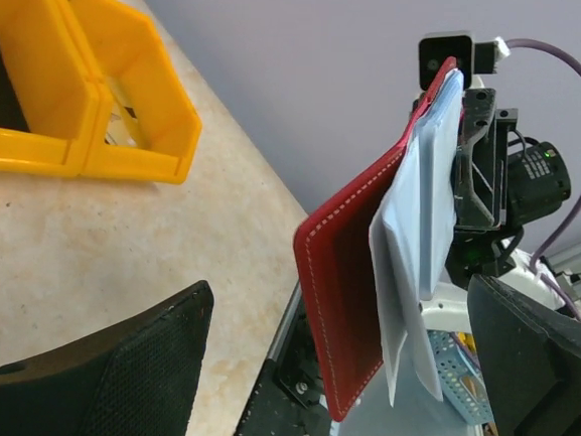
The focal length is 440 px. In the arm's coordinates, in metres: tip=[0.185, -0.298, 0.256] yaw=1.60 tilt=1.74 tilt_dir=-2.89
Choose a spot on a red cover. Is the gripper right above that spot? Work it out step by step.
Red cover: at (331, 235)
Spot straight below the gripper: (346, 286)
Error right in the image ≈ -0.021 m
Error up in the image ≈ -0.003 m
Image right, in the arm's axes = (cos(yaw), sin(yaw)) = (cos(1.60), sin(1.60)) = (-0.029, 1.000)
Image up, in the arm's axes = (-sin(yaw), cos(yaw)) = (-1.000, -0.029)
Move = error right × image right + error up × image up = -0.021 × (-0.029, 1.000) + (-0.003) × (-1.000, -0.029) = (0.004, -0.021) m
New position = tip + move = (0.185, -0.298) + (0.004, -0.021) = (0.189, -0.319) m
Distance to move = √(0.004² + (-0.021)²) = 0.021 m
Lined up (within 0.02 m)? 0.021 ≥ 0.02, so no
